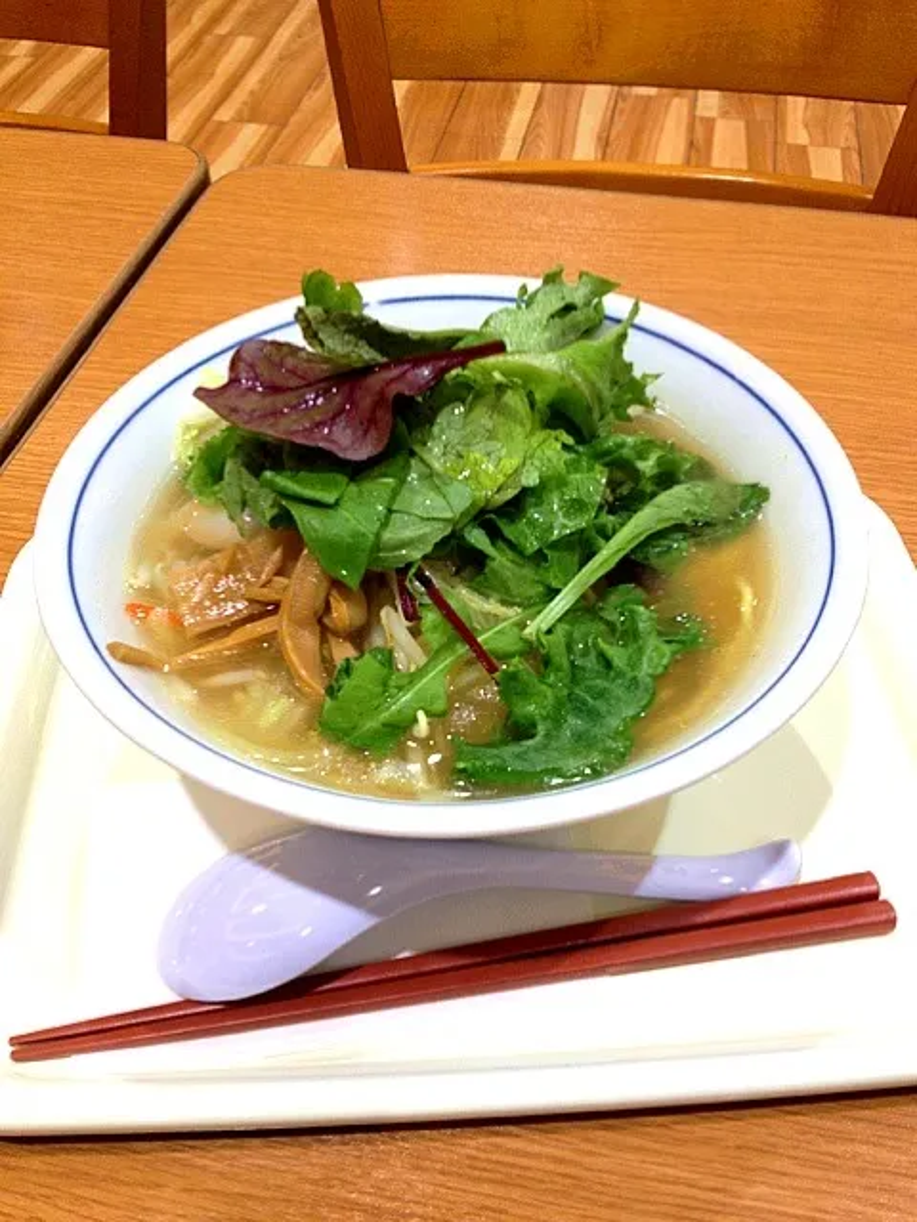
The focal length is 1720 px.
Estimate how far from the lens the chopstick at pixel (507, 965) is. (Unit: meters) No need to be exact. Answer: Approximately 0.43 meters
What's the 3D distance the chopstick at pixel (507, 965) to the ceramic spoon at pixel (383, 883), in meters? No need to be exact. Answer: Approximately 0.04 meters
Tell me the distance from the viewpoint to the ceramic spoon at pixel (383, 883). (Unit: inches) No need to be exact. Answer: Approximately 17 inches
